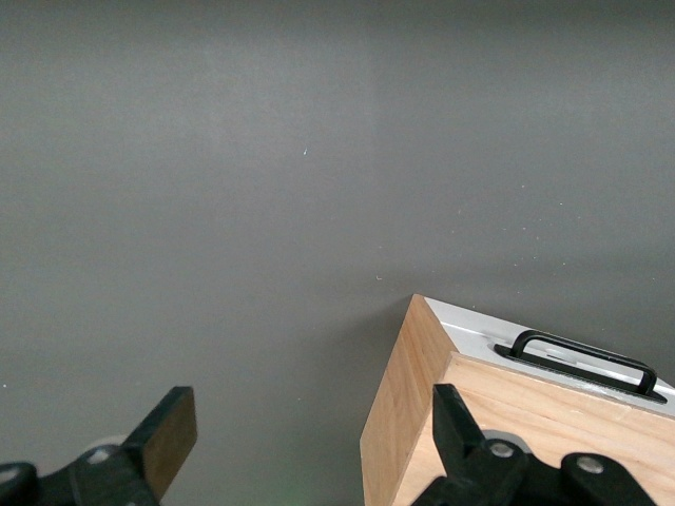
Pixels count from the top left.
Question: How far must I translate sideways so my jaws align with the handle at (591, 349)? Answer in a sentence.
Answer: The lateral shift required before the jaws line up with the handle at (591, 349) is 29.2 centimetres to the right.

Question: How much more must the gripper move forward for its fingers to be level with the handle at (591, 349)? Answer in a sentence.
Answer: Ignoring sideways offset, the handle at (591, 349) is ahead of the fingertips along the approach axis by 28.8 centimetres.

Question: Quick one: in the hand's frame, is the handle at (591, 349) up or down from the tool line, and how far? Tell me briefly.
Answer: Go 6.7 centimetres down.

